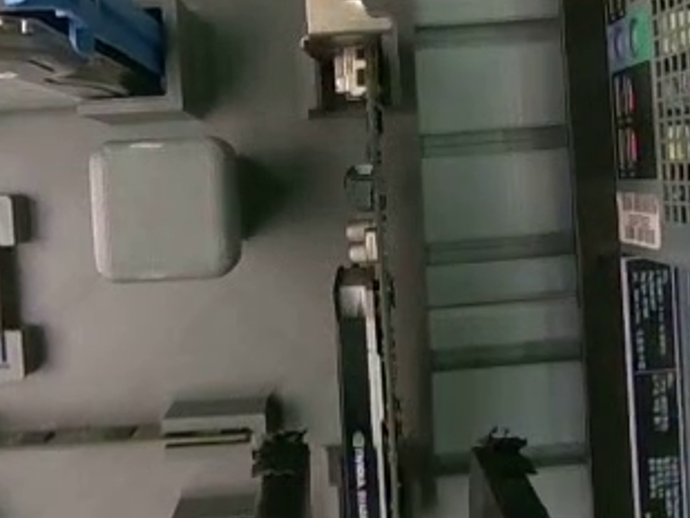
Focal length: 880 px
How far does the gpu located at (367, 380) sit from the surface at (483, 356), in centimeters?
9.3 cm
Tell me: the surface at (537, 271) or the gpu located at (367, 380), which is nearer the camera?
The gpu located at (367, 380)
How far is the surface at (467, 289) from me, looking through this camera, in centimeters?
32.8 cm
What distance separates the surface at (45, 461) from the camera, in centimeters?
32.7 cm
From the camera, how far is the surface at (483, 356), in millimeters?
330 mm
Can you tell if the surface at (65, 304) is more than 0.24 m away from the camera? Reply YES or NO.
YES
